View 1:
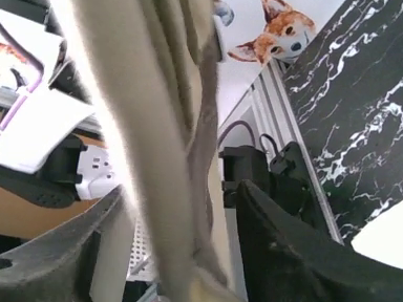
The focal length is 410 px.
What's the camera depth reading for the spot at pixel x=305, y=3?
0.74 m
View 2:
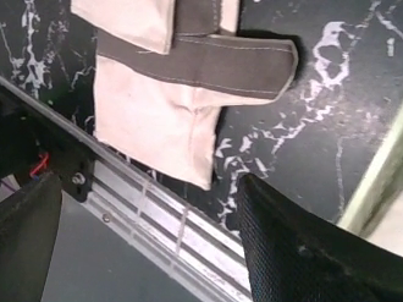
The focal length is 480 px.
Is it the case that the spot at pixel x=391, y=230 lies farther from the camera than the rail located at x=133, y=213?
no
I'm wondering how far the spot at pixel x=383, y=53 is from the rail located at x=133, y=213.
0.29 m
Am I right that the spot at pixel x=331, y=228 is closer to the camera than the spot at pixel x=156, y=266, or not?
yes
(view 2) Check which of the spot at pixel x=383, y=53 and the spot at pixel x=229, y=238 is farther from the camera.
the spot at pixel x=229, y=238
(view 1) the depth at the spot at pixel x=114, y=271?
0.10 m
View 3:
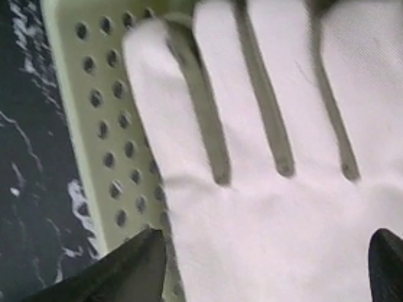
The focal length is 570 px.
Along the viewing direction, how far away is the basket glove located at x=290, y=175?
0.26 m
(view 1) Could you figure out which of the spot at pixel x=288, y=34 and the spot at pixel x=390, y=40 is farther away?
the spot at pixel x=288, y=34
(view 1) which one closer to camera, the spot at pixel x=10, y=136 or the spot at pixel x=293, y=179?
the spot at pixel x=10, y=136
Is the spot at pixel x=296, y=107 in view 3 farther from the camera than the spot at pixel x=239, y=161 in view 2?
no
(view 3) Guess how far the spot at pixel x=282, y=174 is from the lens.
0.26 m
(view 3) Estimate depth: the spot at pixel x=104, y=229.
0.27 m
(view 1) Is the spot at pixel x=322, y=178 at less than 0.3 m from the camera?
no
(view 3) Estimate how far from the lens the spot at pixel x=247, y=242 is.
0.29 m
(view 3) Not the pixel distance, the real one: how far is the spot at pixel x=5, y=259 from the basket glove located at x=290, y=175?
0.28 m
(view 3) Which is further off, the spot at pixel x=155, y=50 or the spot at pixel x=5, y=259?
the spot at pixel x=5, y=259
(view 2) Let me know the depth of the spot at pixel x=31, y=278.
0.11 m
